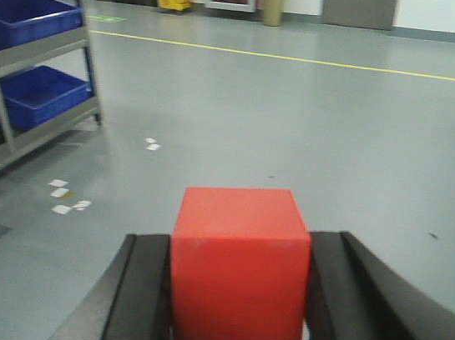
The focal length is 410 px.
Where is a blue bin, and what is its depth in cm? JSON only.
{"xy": [9, 29], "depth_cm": 170.7}
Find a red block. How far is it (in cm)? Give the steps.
Location: (240, 242)
Edges: (171, 269), (307, 271)
Apparent size = √((307 - 171)² + (271 - 269)²) = 136 px
Real size ≈ 3.4 cm
Depth = focal length × real size / apparent size = 410 × 3.4 / 136 = 10.2 cm
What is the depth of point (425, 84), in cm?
300.3
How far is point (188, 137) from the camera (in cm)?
224.8
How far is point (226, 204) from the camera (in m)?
0.114
